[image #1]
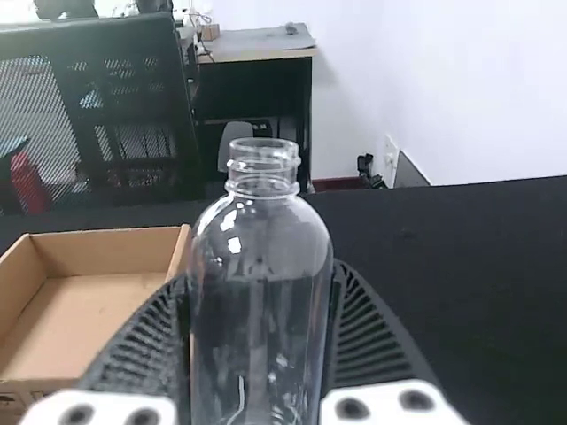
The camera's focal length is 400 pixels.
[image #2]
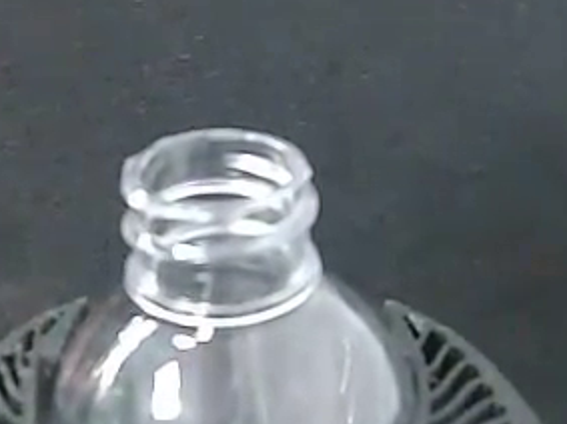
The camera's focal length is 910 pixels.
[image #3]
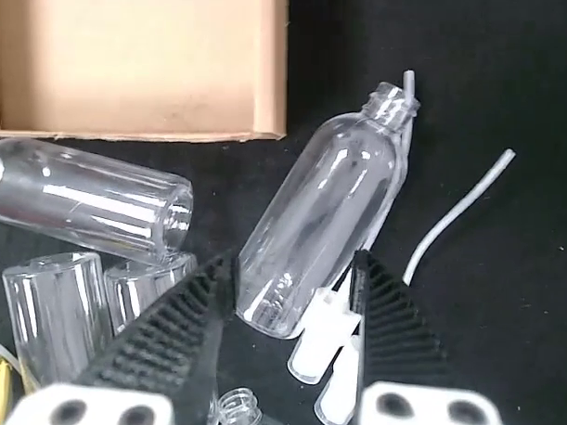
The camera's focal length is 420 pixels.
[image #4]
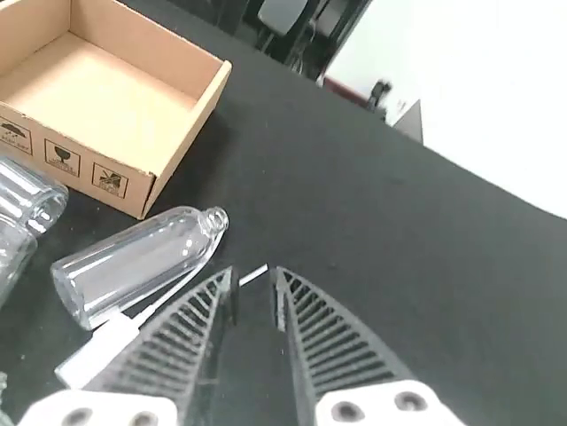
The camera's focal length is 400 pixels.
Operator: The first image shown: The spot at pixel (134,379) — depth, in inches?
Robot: 3.4 in, roughly.
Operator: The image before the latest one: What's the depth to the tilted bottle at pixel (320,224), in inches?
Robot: Its depth is about 6.5 in.
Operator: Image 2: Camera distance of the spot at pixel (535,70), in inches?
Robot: I'd say 13.2 in.
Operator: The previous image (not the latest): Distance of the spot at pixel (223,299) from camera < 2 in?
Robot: No
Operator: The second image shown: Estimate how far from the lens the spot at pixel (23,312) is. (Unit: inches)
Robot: That's 11.3 in.
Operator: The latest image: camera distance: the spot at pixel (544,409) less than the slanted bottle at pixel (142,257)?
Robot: No
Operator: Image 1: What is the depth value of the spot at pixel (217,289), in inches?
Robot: I'd estimate 4.3 in.
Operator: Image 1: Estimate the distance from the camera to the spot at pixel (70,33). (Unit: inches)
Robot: About 23.1 in from the camera.
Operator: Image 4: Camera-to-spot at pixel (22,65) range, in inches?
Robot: 12.5 in from the camera.
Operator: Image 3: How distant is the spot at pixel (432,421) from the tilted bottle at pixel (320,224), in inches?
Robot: Somewhere around 3.8 in.
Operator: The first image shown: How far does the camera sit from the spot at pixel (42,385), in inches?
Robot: The depth is 10.0 in.
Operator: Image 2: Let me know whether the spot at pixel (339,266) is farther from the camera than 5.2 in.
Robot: Yes
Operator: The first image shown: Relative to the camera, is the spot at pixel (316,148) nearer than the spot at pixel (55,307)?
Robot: No
